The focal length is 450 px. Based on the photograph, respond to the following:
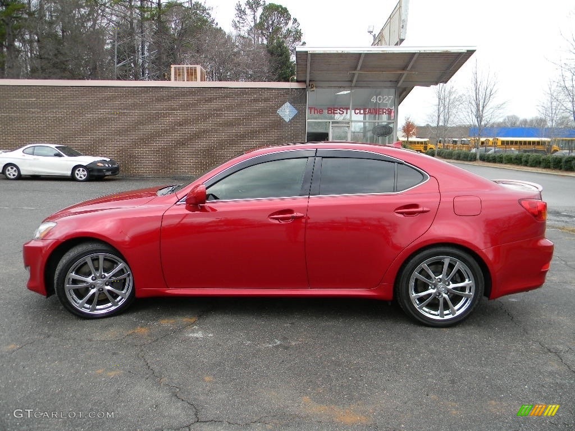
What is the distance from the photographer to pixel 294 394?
2.81 m

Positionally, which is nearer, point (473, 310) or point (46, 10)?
point (473, 310)

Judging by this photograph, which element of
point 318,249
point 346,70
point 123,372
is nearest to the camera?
point 123,372

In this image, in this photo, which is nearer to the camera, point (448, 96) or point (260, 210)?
point (260, 210)

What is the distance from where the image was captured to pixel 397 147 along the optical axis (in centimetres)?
420

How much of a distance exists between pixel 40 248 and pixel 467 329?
374 cm

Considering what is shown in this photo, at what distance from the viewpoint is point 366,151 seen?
12.9ft

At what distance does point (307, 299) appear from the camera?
14.6 ft

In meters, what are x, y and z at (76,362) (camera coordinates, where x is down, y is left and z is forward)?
(1.05, 1.50, 3.17)

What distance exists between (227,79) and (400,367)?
120 ft

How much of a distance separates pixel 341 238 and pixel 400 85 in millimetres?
16626

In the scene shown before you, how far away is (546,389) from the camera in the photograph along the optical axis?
9.45ft

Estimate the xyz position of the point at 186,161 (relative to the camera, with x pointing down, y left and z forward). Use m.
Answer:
(-2.33, 4.40, 19.36)

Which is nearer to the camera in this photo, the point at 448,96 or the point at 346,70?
the point at 346,70

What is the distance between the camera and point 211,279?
150 inches

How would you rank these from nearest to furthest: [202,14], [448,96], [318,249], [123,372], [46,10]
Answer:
[123,372], [318,249], [46,10], [202,14], [448,96]

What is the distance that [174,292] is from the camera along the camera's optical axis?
3.86m

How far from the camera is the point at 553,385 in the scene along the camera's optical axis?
9.62 ft

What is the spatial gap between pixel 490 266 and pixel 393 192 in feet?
3.25

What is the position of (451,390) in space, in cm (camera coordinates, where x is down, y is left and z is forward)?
(113, -106, 287)

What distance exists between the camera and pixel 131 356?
3.27 metres

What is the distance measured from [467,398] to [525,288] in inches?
57.9

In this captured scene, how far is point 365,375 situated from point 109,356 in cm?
185
